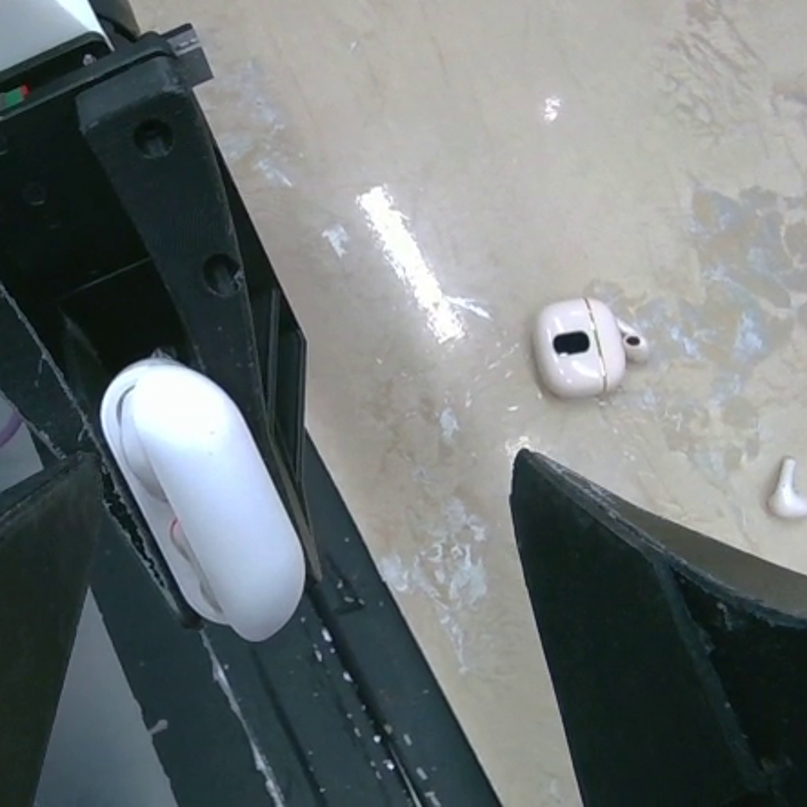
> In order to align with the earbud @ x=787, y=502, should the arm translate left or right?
right
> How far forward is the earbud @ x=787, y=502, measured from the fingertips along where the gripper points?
about 10 centimetres
